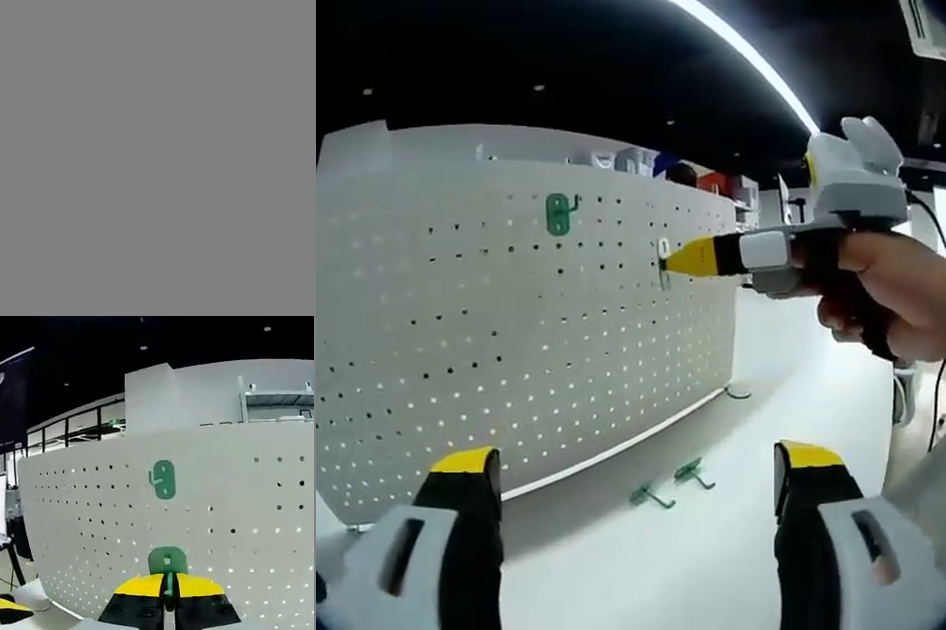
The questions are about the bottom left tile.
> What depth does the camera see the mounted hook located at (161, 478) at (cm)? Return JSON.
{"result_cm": 23.3}
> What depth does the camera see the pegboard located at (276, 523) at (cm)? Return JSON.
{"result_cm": 18.9}
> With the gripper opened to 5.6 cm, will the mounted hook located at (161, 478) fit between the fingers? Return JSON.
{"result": true}
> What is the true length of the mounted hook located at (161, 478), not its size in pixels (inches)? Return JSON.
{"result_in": 1.8}
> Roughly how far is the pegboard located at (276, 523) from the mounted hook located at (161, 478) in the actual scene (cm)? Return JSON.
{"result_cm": 14.2}
